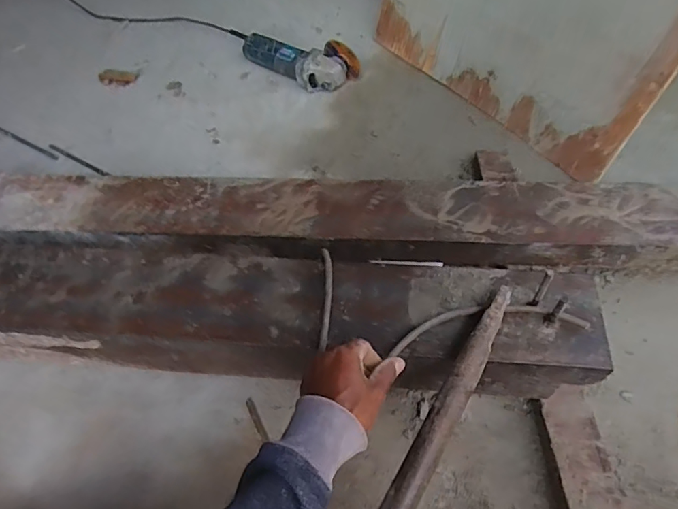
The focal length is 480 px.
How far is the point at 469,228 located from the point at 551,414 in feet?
0.855

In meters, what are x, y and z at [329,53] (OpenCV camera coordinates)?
(-0.019, -0.406, 0.973)

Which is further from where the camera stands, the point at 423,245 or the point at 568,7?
the point at 568,7

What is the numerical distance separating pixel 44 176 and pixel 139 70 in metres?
0.415

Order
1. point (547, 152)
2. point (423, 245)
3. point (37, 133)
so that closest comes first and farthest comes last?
point (423, 245)
point (547, 152)
point (37, 133)

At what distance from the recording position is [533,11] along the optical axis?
0.816 m

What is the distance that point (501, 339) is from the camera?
20.71 inches

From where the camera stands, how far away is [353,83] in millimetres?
1020

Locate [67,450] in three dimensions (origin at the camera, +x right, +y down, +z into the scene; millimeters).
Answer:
(-347, 251, 617)

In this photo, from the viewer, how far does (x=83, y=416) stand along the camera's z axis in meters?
0.642

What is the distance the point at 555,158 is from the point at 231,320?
25.02 inches

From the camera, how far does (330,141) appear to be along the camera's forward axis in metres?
0.928

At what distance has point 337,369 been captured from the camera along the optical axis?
0.444 metres

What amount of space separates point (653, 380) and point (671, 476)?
0.118 metres

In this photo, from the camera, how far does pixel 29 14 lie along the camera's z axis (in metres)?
1.239

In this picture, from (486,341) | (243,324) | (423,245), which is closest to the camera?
(486,341)

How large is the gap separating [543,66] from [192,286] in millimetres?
688

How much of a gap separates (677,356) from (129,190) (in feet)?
2.719

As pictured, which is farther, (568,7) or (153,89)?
(153,89)

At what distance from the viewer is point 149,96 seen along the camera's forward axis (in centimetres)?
103.0

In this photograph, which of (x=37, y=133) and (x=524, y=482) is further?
(x=37, y=133)

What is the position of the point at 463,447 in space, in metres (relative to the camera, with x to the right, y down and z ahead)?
(0.157, 0.242, 0.605)

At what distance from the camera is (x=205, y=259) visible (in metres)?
0.612
